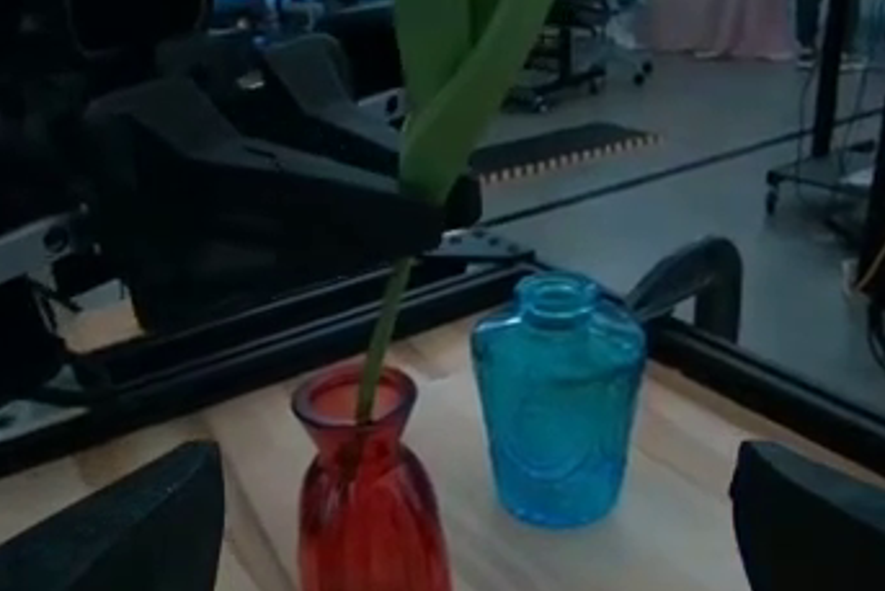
If a wipe transition reveals the image starting from the right edge, is the gripper revealed before or after the blue vase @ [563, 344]?
After.
From the camera's view, to sweep the blue vase away from the gripper, do you sweep to the right?
Yes.
